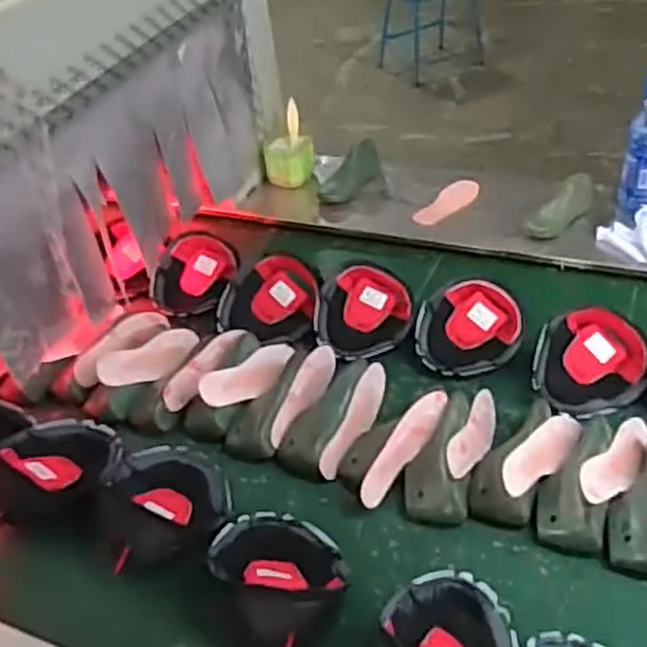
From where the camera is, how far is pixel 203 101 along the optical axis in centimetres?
117.9

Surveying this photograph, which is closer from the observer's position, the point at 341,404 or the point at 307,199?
the point at 341,404

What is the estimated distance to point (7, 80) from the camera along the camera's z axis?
2.652ft

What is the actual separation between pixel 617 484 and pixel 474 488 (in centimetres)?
15.1

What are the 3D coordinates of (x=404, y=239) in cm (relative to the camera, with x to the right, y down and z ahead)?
(13.8, -14.3, 123.8)

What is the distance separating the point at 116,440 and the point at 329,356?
0.296 m

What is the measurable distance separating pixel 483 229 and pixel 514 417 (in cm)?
40.4

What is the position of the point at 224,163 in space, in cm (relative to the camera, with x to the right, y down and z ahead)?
(-17.2, -27.8, 127.1)

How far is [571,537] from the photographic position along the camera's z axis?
0.750 metres

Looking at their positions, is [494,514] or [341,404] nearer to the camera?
[494,514]

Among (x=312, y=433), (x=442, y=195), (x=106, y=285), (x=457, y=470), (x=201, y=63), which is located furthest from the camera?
(x=442, y=195)

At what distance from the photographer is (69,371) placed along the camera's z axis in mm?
1019

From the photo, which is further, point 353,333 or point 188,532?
point 353,333

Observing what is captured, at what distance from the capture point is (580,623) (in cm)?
69.9

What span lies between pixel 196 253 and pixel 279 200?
250mm

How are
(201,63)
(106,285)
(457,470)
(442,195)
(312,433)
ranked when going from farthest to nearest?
1. (442,195)
2. (201,63)
3. (106,285)
4. (312,433)
5. (457,470)

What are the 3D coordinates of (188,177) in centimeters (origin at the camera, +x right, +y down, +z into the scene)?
(-22.0, -23.9, 119.4)

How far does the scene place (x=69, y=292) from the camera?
997 mm

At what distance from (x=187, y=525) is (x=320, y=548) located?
0.150 meters

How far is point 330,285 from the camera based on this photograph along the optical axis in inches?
42.32

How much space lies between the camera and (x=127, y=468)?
0.846 meters

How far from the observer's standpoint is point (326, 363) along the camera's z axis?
38.61 inches

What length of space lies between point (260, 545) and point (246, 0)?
922mm
